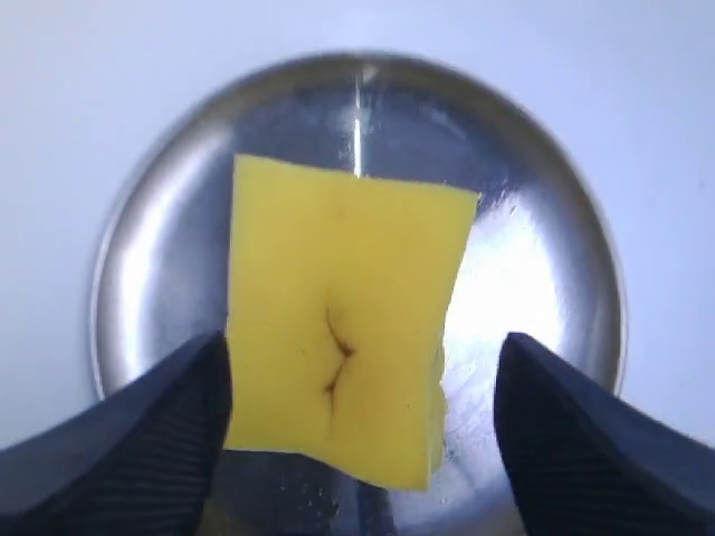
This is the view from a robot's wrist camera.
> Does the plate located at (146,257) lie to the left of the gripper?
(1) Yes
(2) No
1
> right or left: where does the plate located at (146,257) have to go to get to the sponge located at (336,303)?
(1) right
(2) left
1
